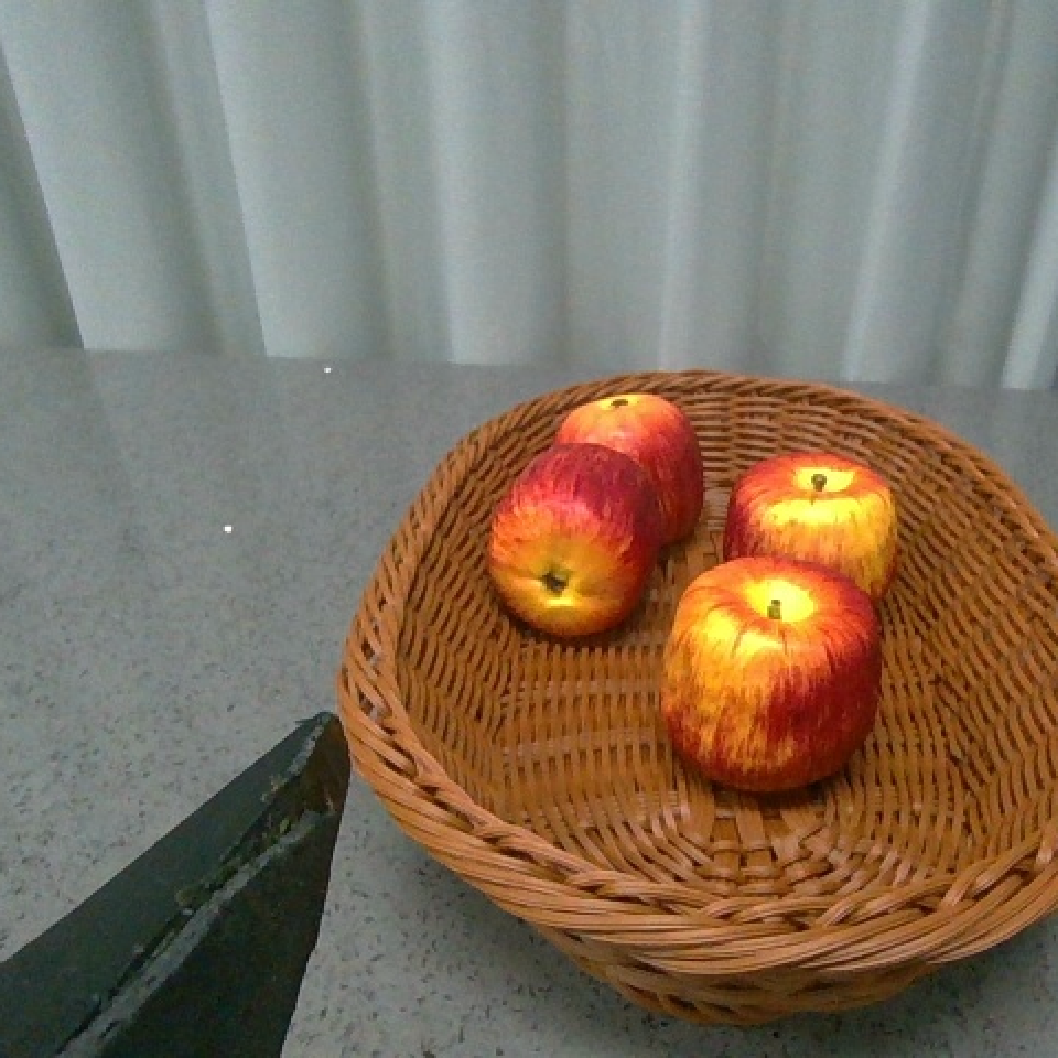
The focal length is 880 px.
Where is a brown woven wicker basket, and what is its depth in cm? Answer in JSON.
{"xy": [508, 743], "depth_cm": 29.8}
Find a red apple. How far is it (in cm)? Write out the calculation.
Pixel: (646, 428)
Edge pixels: (594, 402), (701, 500)
Apparent size = sqrt((701 - 594)^2 + (500 - 402)^2) = 145 px
True size: about 6.6 cm
Distance = focal length * true size / apparent size = 880 * 6.6 / 145 = 40.1 cm
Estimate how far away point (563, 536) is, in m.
0.319
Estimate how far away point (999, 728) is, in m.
0.286
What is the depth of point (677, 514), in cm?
38.9
